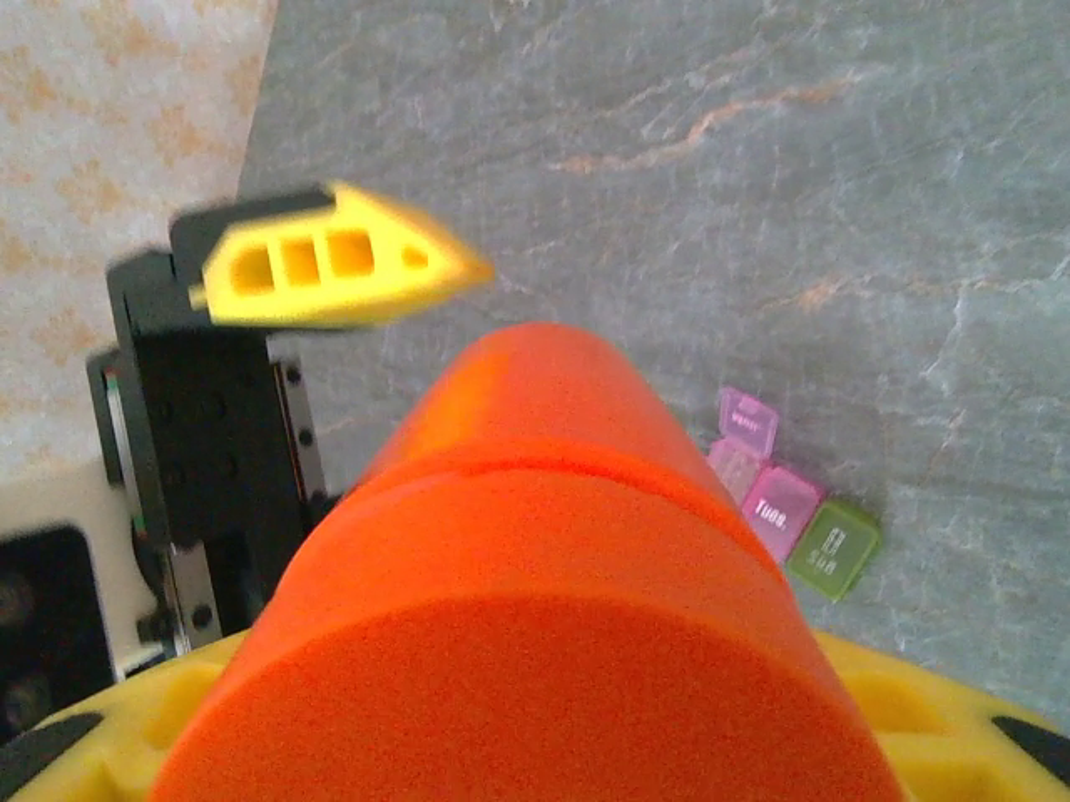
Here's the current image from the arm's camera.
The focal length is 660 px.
Query: Check the length of the green box @ (838,543). Use mm. No need to be exact. Say it as you would aloud.
Result: forty-one millimetres
Query: the depth at the green box @ (838,543), in mm? No need to be exact. Say it as you would aloud.
Result: two hundred ninety-two millimetres
